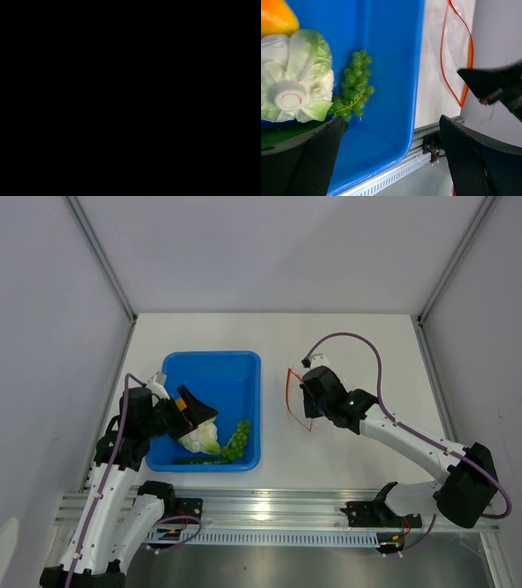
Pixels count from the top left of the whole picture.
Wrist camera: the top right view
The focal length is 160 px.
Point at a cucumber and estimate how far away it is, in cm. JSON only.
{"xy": [281, 136], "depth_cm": 21.7}
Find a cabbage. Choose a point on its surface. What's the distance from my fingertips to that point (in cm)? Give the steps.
Where the fingertips would meet: at (390, 118), depth ~ 14.9 cm
Cabbage: at (295, 78), depth ~ 18.0 cm
Forward = object depth - fingertip depth = 18.0 - 14.9 = 3.1 cm
Right of the fingertips ~ -10.9 cm
Down from the fingertips ~ -4.2 cm
Total distance = sqrt(forward**2 + right**2 + down**2) = sqrt(3.1**2 + (-10.9)**2 + (-4.2)**2) = 12.1 cm
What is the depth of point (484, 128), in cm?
80.9
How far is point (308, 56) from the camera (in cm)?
18.3
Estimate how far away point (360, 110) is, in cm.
31.2
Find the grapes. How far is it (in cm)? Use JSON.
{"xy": [355, 85], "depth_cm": 30.6}
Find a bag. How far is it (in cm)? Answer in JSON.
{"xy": [452, 53], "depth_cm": 64.5}
